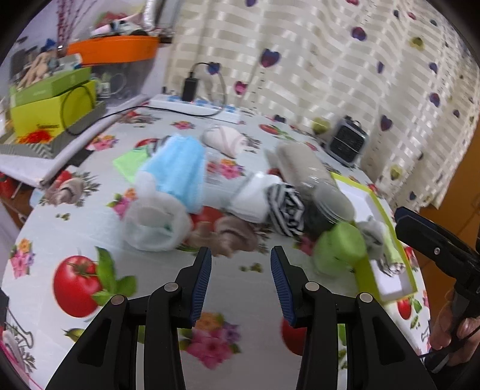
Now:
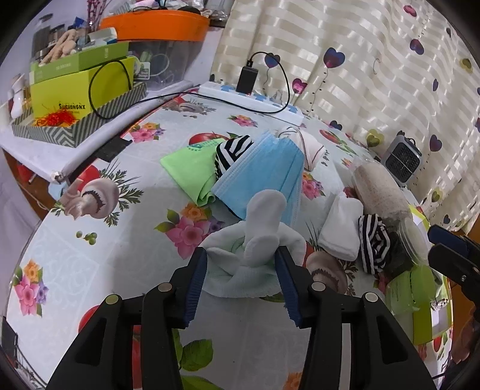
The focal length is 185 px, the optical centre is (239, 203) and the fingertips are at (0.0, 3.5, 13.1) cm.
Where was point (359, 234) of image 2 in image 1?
[268, 200]
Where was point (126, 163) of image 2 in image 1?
[89, 166]
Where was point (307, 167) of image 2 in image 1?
[231, 155]
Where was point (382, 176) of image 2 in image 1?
[300, 153]
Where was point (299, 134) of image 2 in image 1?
[220, 129]
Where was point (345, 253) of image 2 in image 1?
[251, 216]
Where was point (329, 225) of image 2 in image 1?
[238, 196]
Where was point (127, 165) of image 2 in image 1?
[90, 168]
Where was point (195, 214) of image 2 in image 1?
[133, 195]
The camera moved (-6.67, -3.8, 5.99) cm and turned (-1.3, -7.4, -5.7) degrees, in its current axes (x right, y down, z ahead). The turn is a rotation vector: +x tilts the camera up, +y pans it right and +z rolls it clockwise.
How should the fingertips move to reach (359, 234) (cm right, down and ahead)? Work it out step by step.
Match in image 1: (268, 200)
Lens distortion: too large to triangulate
Depth by eye ≈ 17.3 cm
Right of the camera ≈ 13.4 cm
Down from the camera ≈ 3.4 cm
From the fingertips = (right, down, depth) - fingertips = (13.4, 3.4, 17.3) - (0.0, 3.5, 13.1) = (13.4, -0.1, 4.2) cm
Between the fingers? no
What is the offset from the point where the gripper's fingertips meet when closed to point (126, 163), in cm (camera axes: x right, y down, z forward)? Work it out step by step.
Match in image 1: (89, 166)
Lens distortion: too large to triangulate
Depth by eye ≈ 18.4 cm
Right of the camera ≈ -13.3 cm
Down from the camera ≈ -4.7 cm
From the fingertips = (right, down, depth) - fingertips = (-13.3, -4.7, 18.4) - (0.0, 3.5, 13.1) = (-13.3, -8.2, 5.3) cm
Between the fingers? no
